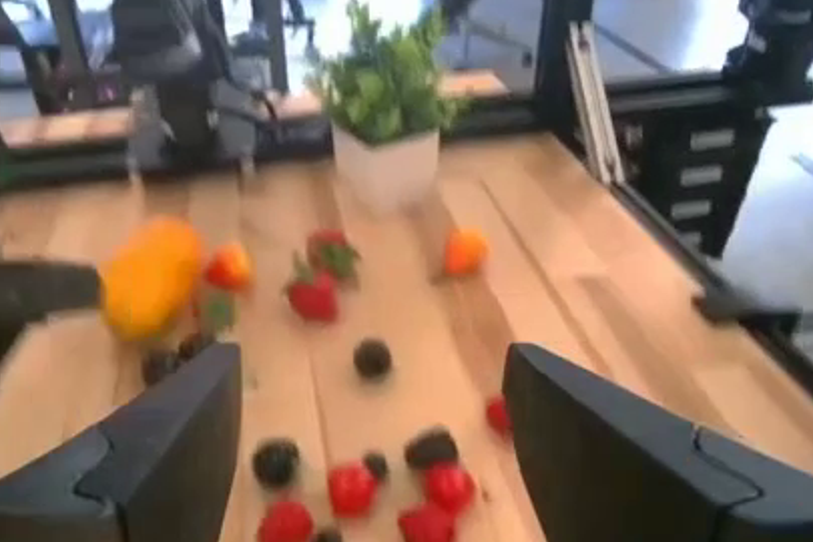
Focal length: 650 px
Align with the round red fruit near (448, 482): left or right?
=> right
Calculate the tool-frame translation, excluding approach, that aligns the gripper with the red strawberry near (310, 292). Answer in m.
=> left by 0.021m, down by 0.112m
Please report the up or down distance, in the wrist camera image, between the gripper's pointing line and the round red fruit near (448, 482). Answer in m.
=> down by 0.150m
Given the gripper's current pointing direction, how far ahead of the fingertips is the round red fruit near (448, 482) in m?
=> 0.157m
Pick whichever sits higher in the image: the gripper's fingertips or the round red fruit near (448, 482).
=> the gripper's fingertips
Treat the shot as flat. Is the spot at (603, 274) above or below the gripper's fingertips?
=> above
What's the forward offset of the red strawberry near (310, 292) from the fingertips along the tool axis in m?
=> 0.302m
